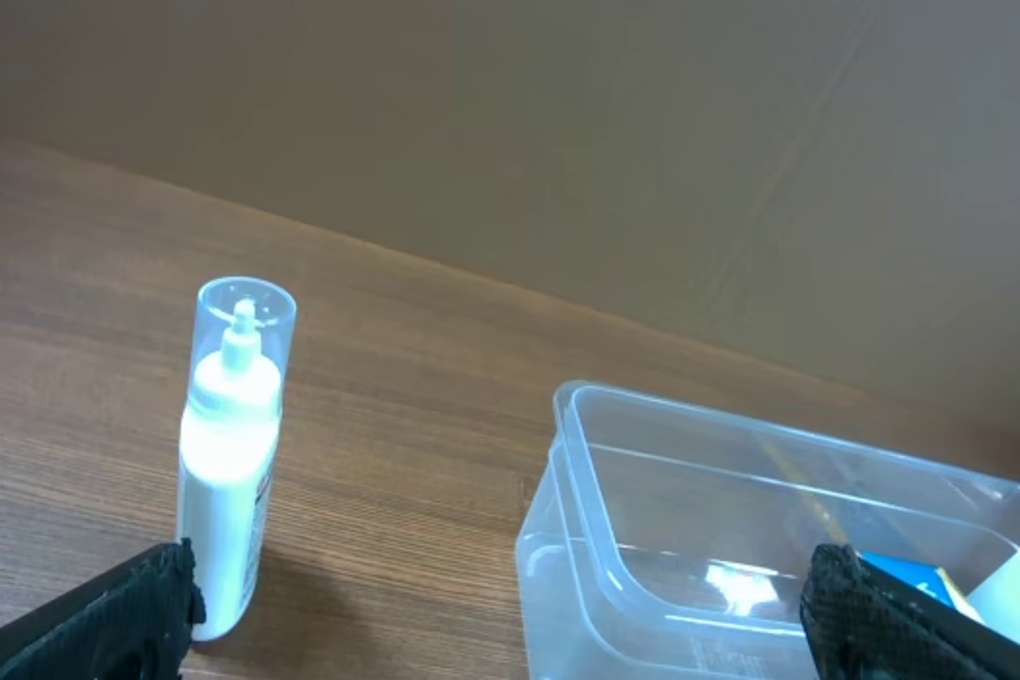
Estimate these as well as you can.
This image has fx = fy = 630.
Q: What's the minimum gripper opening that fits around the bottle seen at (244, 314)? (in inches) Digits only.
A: 1.1
